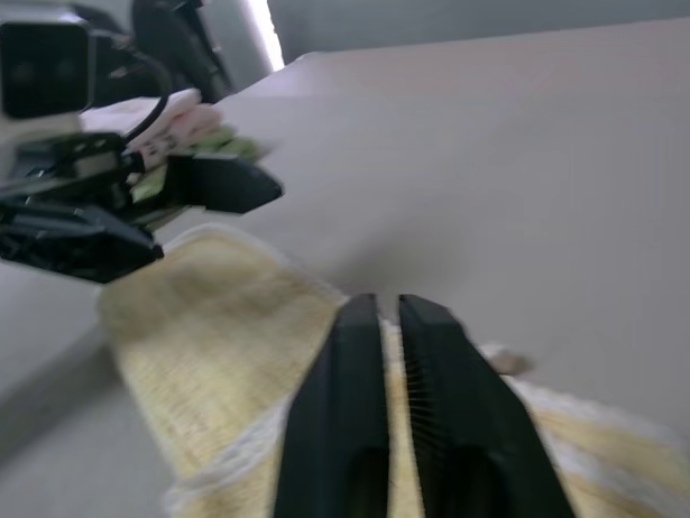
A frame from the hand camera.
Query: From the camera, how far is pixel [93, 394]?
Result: ~254 millimetres
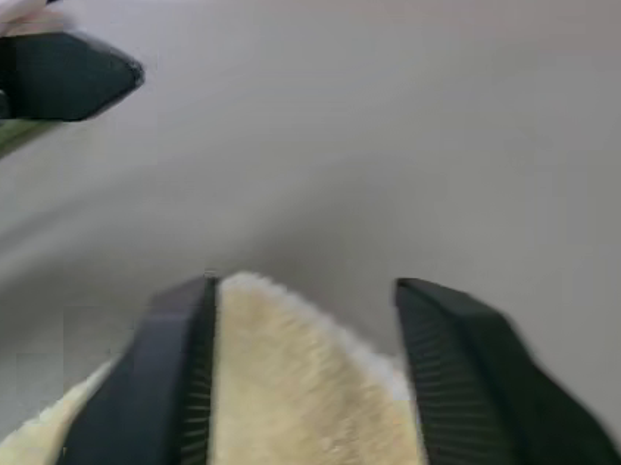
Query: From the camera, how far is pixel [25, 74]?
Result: ~199 millimetres
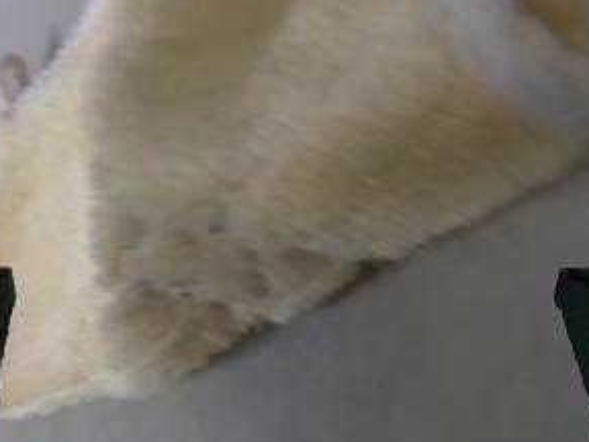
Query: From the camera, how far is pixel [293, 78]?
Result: ~134 millimetres
